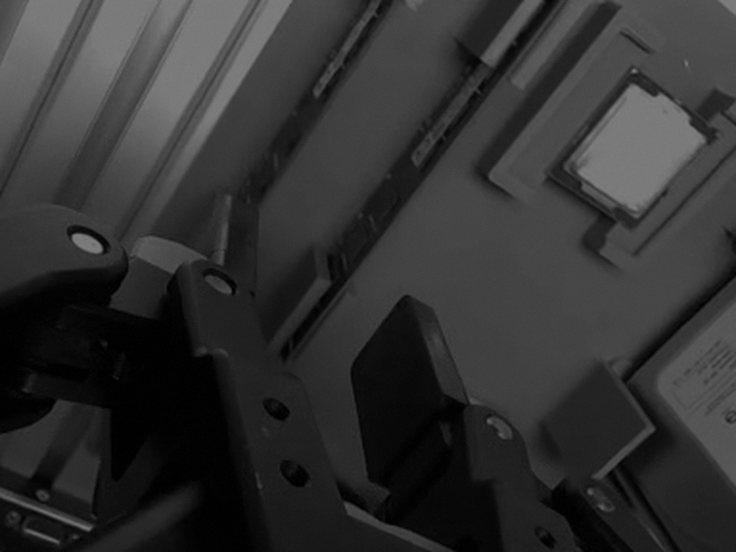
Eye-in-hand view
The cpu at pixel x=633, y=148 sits 0.232 m from the camera.
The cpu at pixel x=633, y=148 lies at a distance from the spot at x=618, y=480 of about 0.111 m.
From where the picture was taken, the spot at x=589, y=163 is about 0.232 m away.
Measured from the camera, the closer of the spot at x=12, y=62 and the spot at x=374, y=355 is the spot at x=374, y=355.
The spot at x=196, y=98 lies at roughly 0.224 m from the camera.
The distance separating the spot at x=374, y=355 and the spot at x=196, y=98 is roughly 0.109 m.
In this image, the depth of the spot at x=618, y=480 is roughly 0.263 m.
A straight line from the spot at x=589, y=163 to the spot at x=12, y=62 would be 0.171 m long.
